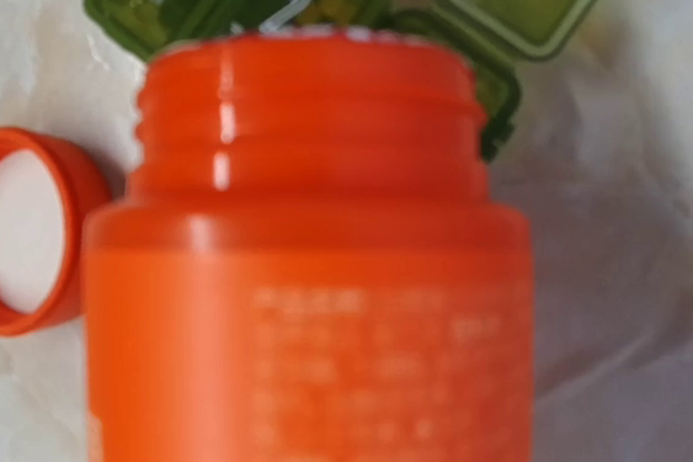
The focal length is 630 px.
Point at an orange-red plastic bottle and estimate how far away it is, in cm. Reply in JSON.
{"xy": [308, 275], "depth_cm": 5.0}
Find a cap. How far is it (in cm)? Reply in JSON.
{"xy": [81, 185], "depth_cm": 14.3}
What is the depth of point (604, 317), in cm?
11.7
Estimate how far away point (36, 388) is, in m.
0.157
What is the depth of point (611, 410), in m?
0.115
